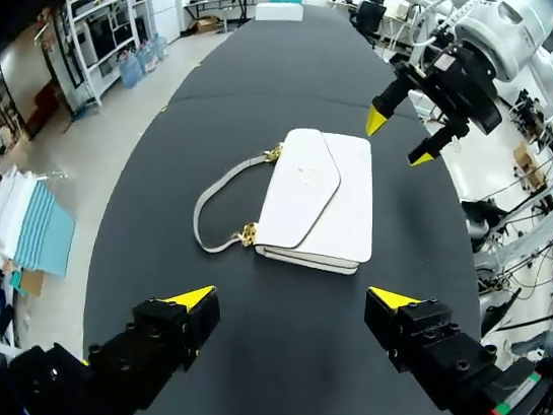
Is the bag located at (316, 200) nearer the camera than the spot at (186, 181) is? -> yes
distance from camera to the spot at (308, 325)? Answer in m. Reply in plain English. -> Relative to the camera, the spot at (308, 325) sits at a depth of 0.235 m.
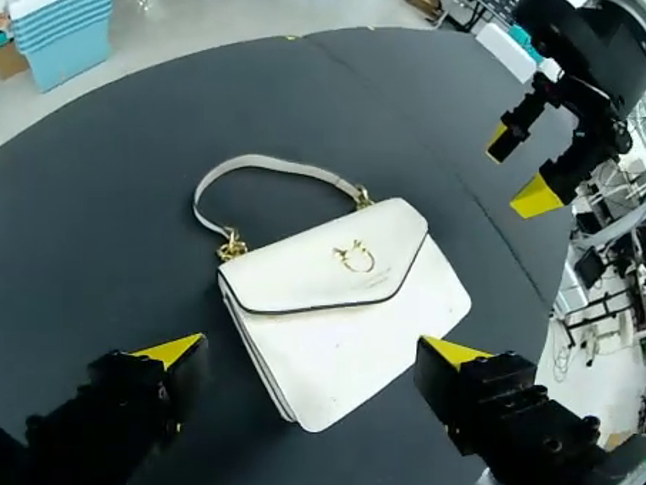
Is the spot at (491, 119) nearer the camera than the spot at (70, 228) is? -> no
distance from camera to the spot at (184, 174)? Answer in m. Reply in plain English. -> Relative to the camera, the spot at (184, 174) sits at a depth of 0.279 m.
